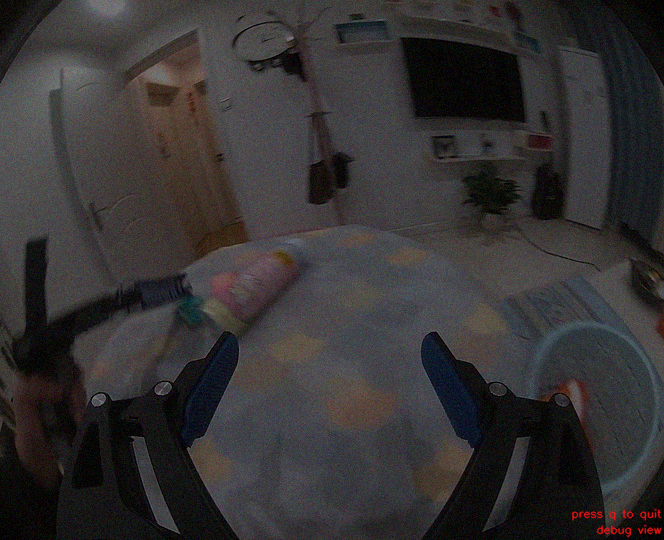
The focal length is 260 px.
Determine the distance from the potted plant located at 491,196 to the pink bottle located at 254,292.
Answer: ~6.4 feet
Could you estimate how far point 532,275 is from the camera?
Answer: ~4.2 feet
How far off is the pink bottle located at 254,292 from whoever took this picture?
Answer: ~1.0 feet
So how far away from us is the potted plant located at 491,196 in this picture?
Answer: ~5.3 feet
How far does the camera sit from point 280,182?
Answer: ~5.8 feet
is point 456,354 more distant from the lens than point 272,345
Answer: no
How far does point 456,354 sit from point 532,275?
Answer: ~5.3 feet
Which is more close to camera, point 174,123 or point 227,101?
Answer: point 227,101
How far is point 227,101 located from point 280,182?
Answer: ~2.5 feet
